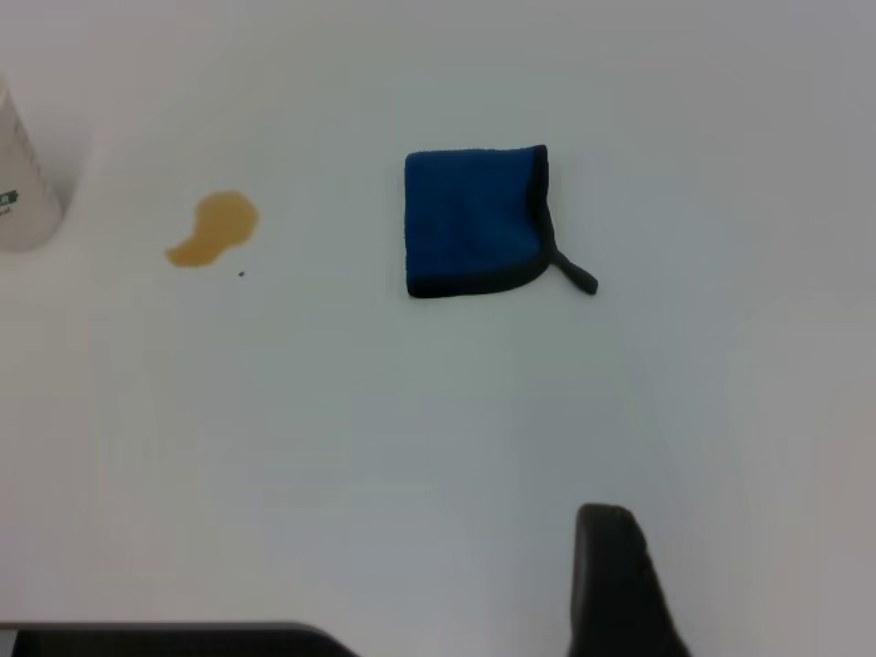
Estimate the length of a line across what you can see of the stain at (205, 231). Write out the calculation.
Real span ≈ 7.3 cm
Opposite edges: (167, 256), (251, 203)
Apparent span = √((251 - 167)² + (256 - 203)²) = 99 px
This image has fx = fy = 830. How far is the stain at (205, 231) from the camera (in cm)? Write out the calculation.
Distance from the camera = focal length · real span / apparent span = 830 · 7.3 / 99 = 61.2 cm
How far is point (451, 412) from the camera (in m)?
0.53
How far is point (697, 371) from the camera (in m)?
0.53
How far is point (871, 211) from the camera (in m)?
0.59
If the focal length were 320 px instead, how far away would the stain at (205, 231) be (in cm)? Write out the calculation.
Distance from the camera = focal length · real span / apparent span = 320 · 7.3 / 99 = 23.6 cm
